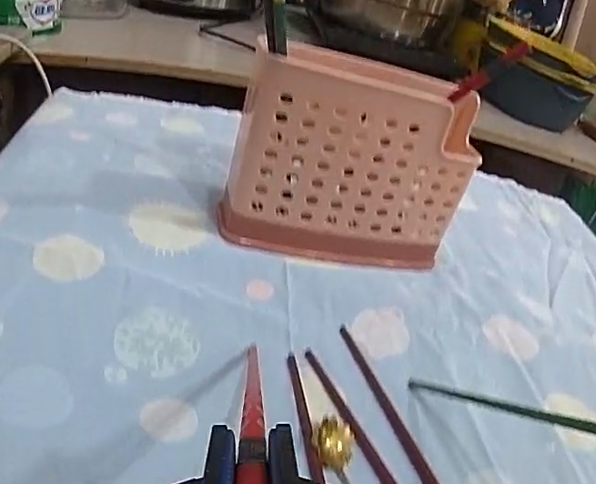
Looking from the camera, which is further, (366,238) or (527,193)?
(527,193)

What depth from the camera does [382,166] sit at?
0.40 meters

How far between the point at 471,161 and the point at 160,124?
0.32 m

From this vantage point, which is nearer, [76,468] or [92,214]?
[76,468]

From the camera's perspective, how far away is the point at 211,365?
0.31 meters

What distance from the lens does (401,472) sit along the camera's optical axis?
0.28m

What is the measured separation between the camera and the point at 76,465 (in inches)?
9.27

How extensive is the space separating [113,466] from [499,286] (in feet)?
1.17

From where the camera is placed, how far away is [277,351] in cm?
33.5

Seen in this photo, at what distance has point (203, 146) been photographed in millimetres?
541

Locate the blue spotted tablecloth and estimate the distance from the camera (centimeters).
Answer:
[68,397], 26.6 centimeters

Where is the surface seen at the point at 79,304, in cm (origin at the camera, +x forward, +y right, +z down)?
(32.1, -13.3, 3.7)

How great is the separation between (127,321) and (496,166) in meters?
0.80

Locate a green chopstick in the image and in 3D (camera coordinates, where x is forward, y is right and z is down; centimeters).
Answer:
(569, 421), at (34.7, 19.4, 12.1)

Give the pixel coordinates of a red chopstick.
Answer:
(252, 433)

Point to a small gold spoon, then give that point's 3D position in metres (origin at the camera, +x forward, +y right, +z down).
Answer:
(334,442), at (0.276, 0.020, 0.103)

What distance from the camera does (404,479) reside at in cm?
27.9

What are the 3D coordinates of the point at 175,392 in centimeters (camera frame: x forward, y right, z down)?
(29.0, -6.6, 8.1)

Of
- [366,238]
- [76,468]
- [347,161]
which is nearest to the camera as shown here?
[76,468]

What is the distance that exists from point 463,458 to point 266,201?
0.732ft

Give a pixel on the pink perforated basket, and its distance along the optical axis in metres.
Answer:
(346,169), 0.404 metres

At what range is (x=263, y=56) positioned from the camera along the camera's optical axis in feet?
1.17
